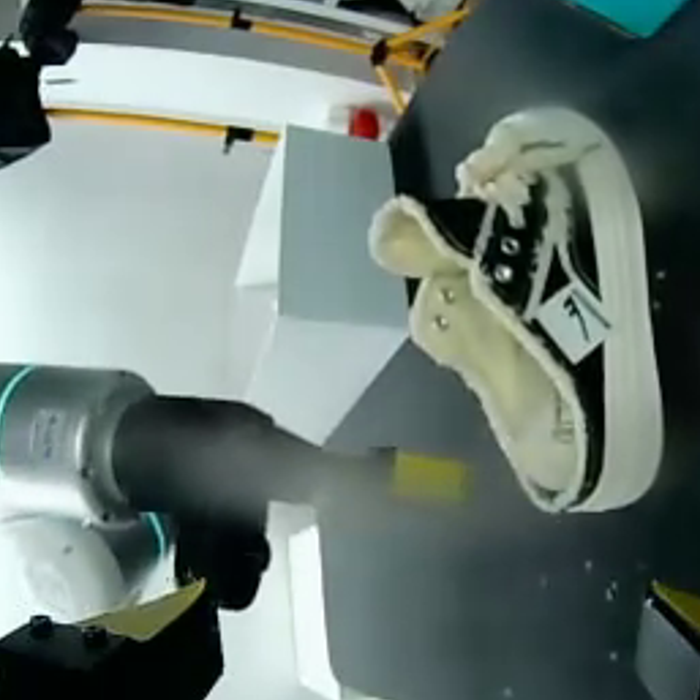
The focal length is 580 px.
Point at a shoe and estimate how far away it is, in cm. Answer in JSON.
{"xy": [529, 306], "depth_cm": 28.1}
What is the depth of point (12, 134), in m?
1.116
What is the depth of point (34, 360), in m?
1.502
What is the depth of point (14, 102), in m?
1.095
